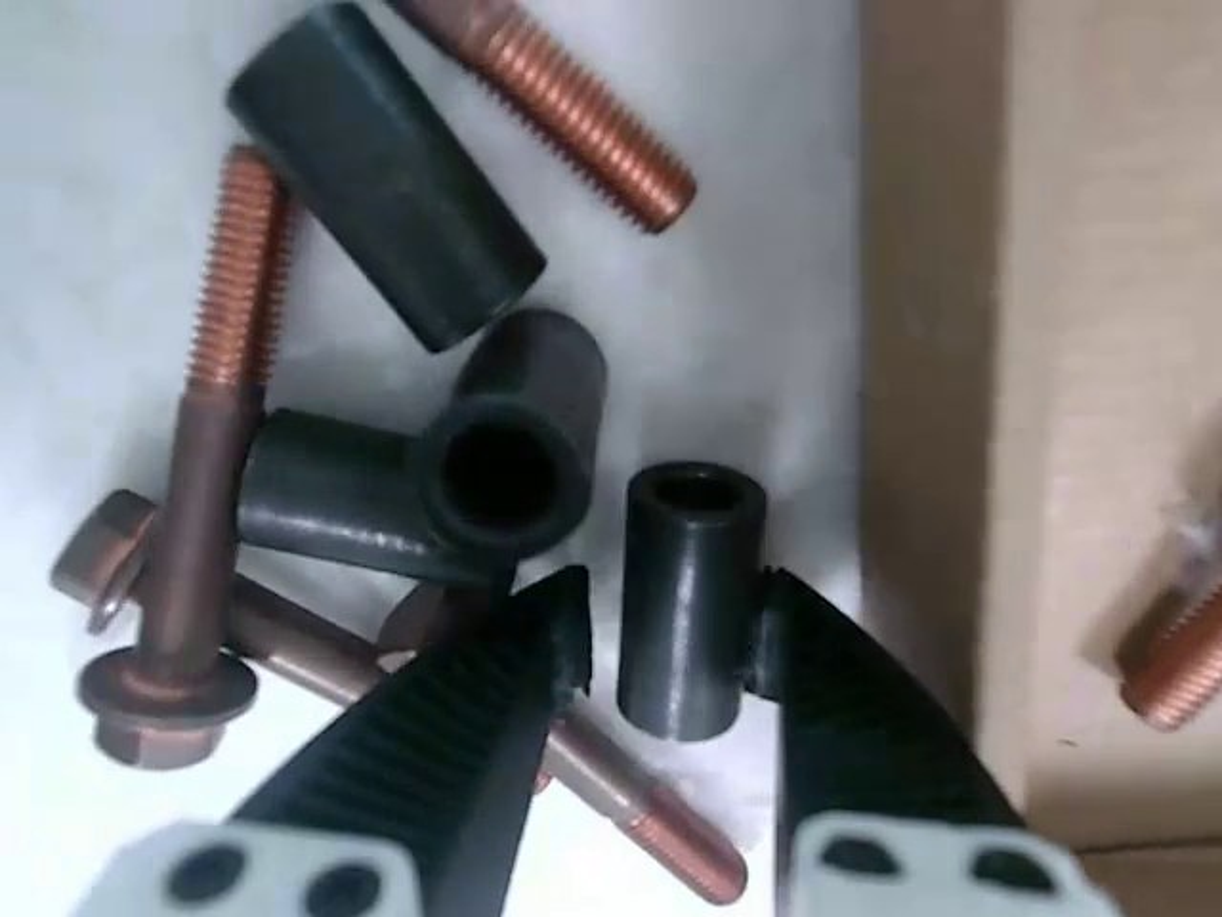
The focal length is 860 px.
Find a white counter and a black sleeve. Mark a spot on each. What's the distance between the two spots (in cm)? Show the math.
White counter: pixel (115, 77), depth ≈ 9.5 cm
Black sleeve: pixel (694, 572), depth ≈ 10.6 cm
Gap across the image ≈ 8.5 cm
Depth gap = 10.6 - 9.5 = 1.1 cm
Total distance = √(gap across the image² + depth gap²) = √(8.5² + 1.1²) = 8.6 cm
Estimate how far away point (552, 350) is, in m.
0.09
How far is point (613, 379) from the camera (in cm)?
11.1
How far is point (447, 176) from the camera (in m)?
0.09
